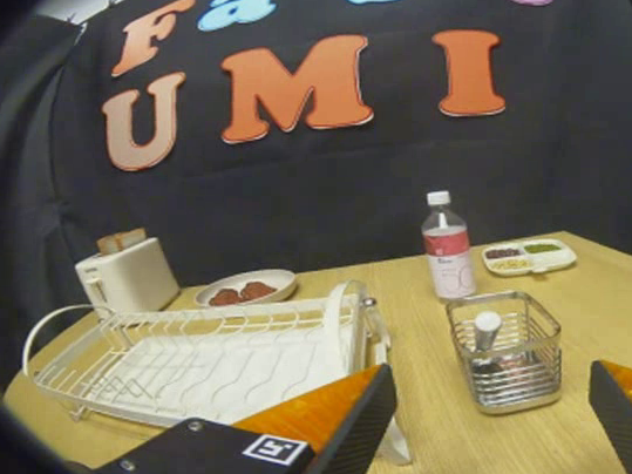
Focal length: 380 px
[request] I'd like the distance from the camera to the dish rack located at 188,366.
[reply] 45.4 cm
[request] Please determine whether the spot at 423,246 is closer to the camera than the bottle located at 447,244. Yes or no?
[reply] No
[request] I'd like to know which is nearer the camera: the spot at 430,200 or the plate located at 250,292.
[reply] The spot at 430,200
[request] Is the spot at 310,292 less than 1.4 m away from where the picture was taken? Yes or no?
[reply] Yes
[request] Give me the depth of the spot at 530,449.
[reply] 20.1 cm
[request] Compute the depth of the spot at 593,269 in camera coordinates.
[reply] 46.1 cm
